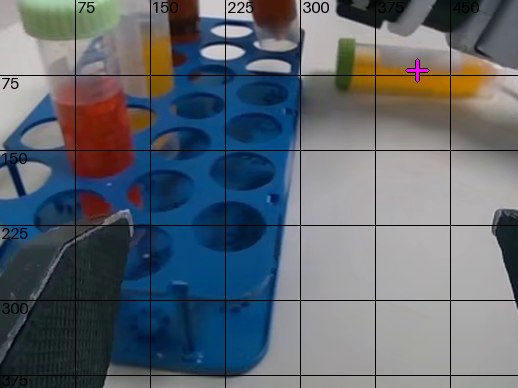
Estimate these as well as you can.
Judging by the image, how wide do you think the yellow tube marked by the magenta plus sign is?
3.3cm
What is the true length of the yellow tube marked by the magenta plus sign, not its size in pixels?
10.9cm
